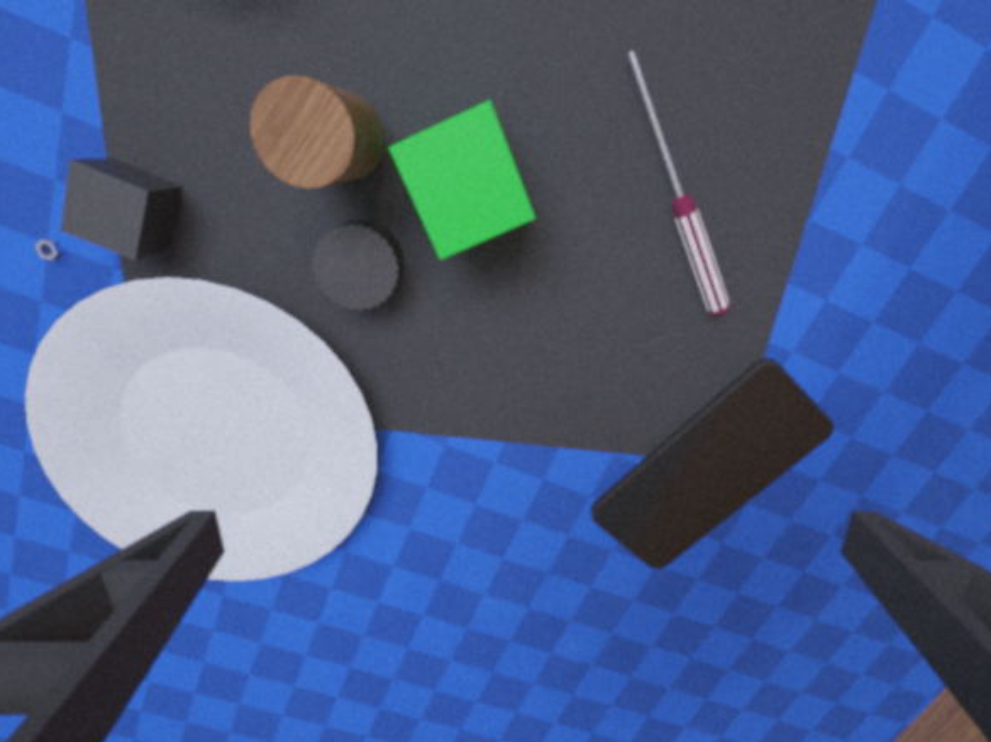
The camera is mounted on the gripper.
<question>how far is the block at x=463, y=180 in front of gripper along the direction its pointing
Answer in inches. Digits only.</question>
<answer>8</answer>
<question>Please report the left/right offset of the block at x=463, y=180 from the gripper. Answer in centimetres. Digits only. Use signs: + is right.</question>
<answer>-2</answer>
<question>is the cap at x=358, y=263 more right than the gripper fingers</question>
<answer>no</answer>
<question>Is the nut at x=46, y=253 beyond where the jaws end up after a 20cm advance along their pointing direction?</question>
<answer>yes</answer>
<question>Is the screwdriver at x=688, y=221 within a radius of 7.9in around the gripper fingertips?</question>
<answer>no</answer>
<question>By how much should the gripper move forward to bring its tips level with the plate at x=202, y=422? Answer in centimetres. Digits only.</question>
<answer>25</answer>
